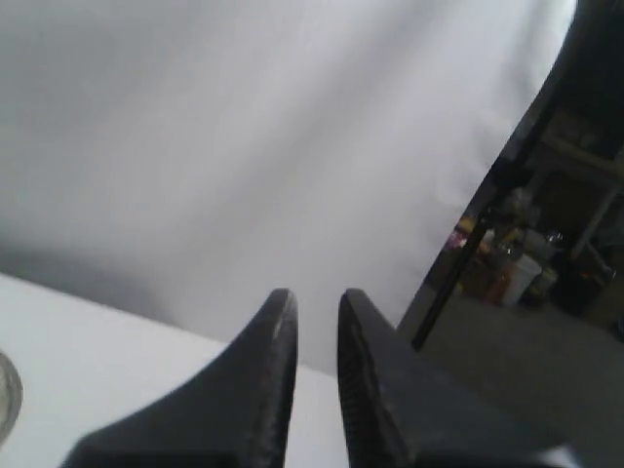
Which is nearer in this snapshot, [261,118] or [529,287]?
[261,118]

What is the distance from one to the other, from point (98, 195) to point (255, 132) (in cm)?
27.6

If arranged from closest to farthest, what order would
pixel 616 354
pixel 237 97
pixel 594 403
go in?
1. pixel 237 97
2. pixel 594 403
3. pixel 616 354

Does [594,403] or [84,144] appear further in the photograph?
[594,403]

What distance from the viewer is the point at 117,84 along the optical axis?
2.243 feet

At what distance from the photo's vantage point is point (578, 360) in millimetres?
2962

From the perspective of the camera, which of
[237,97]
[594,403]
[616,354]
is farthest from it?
[616,354]

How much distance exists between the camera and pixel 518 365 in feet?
8.669

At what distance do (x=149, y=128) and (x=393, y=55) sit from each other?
362 millimetres

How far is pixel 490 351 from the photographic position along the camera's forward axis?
104.90 inches

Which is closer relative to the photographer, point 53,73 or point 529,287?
point 53,73

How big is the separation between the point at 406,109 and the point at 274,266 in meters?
0.316

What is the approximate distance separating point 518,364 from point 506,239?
3.605 feet

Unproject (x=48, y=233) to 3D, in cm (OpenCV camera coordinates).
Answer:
(-43.2, 3.1, 79.7)

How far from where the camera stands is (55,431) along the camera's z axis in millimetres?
566

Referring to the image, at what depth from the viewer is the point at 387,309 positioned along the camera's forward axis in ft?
2.586

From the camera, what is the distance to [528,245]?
3.569 metres

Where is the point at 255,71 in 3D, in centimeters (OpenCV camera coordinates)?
(-7.6, -19.7, 66.6)

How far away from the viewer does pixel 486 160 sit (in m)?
0.690

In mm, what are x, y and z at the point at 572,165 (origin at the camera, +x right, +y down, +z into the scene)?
(1804, -339, 3344)

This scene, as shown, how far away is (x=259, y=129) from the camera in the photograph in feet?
2.278

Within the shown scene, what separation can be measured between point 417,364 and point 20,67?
77.2cm

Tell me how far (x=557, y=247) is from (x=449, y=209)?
10.700 ft
